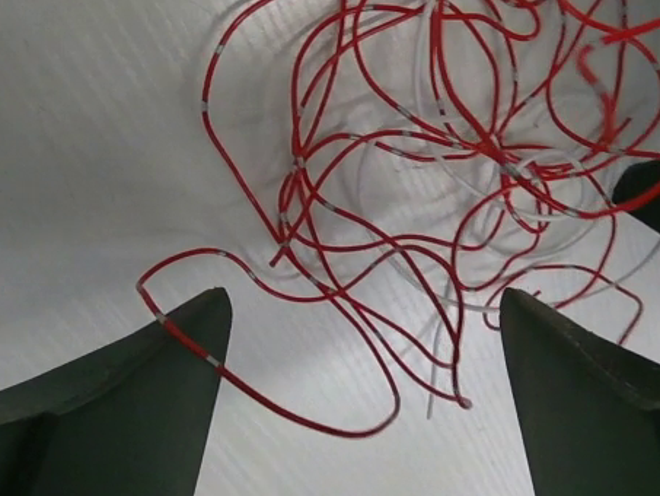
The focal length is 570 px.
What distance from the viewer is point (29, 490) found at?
67 mm

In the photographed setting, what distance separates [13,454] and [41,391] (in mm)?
22

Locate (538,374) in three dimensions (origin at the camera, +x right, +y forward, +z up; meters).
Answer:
(0.044, 0.117, -0.026)

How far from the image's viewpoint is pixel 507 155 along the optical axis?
18.0 cm

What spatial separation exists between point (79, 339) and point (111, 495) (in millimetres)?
91

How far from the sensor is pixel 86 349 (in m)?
0.170

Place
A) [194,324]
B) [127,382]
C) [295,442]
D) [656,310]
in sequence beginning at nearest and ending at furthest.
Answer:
[127,382] → [194,324] → [295,442] → [656,310]

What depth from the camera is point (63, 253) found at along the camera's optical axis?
0.156 m

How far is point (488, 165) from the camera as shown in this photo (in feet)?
0.591

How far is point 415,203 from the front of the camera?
179 millimetres

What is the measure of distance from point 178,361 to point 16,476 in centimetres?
5.0

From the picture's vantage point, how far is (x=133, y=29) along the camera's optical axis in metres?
0.138

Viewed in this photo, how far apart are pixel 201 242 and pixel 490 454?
157 millimetres

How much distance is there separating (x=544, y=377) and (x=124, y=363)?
7.9cm

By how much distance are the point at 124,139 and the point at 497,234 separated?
0.395ft

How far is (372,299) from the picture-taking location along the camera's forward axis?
0.623 feet

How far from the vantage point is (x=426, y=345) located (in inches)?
8.05

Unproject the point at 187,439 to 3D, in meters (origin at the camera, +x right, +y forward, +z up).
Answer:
(-0.029, 0.121, -0.039)

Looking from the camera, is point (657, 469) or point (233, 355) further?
point (233, 355)

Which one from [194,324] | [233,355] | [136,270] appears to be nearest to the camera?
[194,324]

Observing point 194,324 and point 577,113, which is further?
point 577,113

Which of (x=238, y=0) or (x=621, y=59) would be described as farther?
(x=621, y=59)

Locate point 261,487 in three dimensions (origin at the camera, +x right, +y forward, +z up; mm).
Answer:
(-25, 212, -87)
